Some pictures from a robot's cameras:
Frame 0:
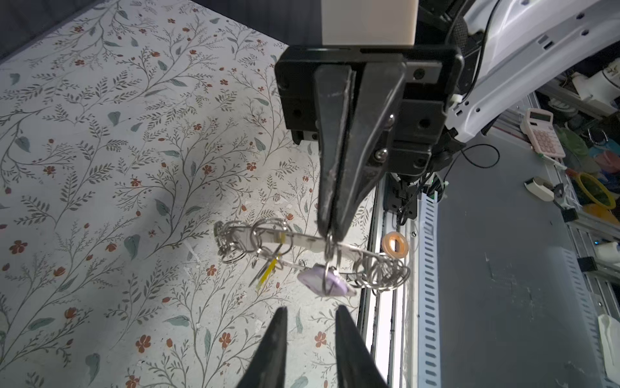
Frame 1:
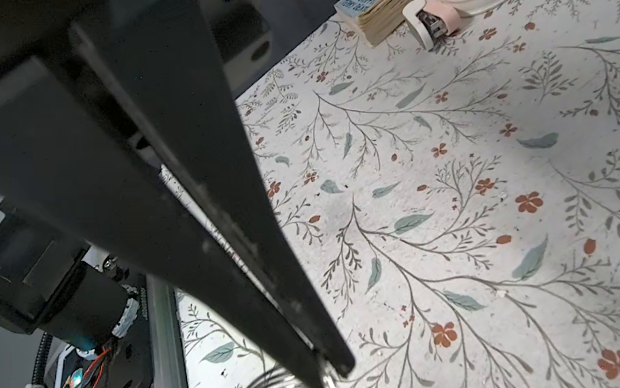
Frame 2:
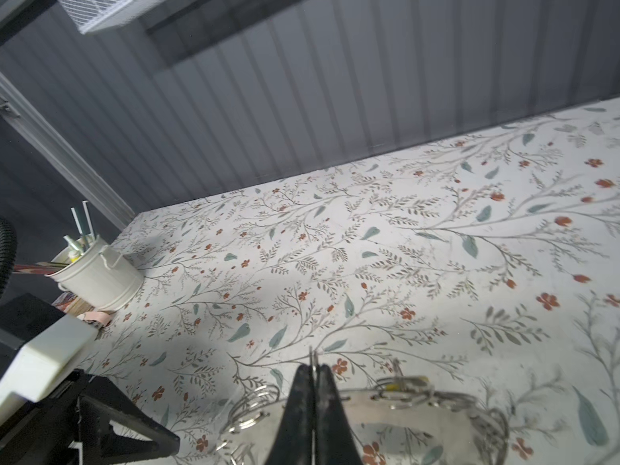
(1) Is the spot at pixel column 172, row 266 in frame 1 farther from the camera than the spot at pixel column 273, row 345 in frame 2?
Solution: no
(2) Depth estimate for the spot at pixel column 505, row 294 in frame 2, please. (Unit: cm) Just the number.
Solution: 26.8
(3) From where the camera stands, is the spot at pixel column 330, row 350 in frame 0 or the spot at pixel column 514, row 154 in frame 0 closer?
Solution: spot at pixel column 330, row 350 in frame 0
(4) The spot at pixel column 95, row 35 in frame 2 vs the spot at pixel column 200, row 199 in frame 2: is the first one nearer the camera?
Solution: yes
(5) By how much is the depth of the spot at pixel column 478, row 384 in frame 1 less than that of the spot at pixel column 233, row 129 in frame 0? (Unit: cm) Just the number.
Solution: 19.8
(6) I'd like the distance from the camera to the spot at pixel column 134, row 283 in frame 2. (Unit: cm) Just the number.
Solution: 53.0
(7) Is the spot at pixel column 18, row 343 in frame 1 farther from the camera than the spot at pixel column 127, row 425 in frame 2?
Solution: yes
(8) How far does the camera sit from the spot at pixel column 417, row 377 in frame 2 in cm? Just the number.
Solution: 25.0
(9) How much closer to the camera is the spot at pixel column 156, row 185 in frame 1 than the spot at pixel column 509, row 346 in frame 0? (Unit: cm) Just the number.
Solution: 29.8
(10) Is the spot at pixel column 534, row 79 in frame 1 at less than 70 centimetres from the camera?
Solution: yes
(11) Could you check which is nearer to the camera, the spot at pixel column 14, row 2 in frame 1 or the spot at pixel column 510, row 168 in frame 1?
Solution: spot at pixel column 14, row 2 in frame 1
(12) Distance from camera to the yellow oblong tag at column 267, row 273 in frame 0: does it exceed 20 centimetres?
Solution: yes
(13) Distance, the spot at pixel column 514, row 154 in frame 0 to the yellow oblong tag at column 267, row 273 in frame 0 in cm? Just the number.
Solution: 74.2
